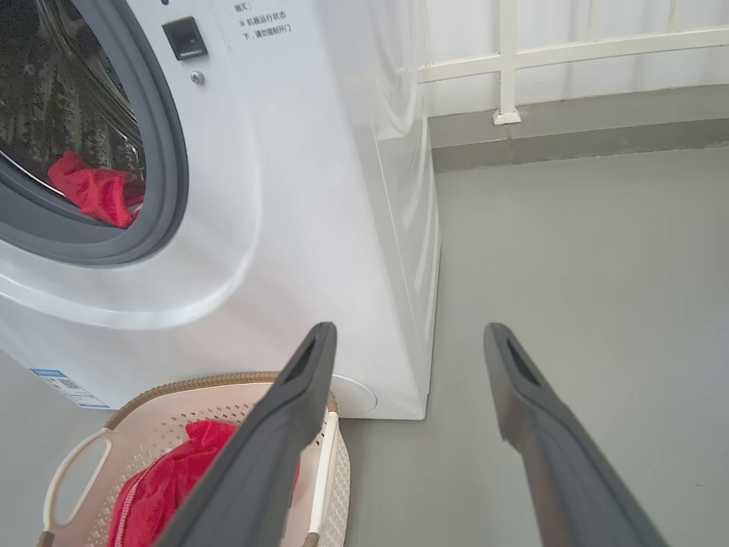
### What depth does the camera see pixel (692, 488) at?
~33.2cm

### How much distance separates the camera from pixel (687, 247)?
~56.5cm

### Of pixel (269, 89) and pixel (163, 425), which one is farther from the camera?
pixel (163, 425)

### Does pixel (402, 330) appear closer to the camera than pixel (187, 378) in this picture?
yes

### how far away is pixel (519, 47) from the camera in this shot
~86.0cm

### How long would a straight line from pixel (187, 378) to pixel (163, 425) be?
~5.9cm

